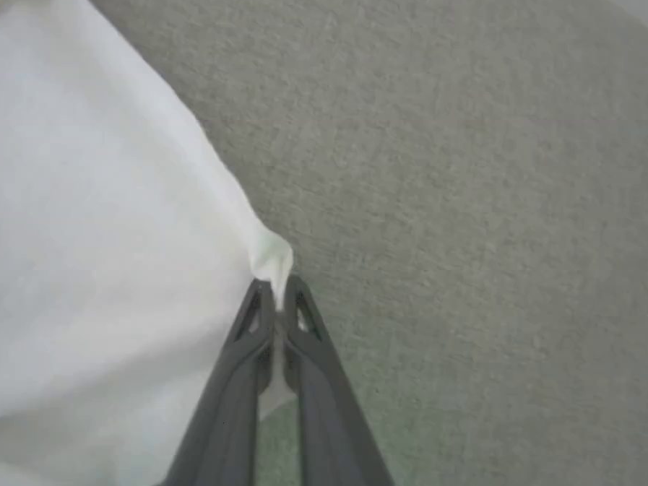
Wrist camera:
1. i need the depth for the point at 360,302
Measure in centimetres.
11.8 centimetres from the camera.
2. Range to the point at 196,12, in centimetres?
It's about 11.0 centimetres away.
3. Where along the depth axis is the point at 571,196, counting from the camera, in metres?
Approximately 0.165 metres.
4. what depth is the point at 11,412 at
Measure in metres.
About 0.078 metres from the camera.
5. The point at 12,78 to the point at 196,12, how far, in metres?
Somewhere around 0.058 metres.
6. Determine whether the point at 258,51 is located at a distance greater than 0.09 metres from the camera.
Yep
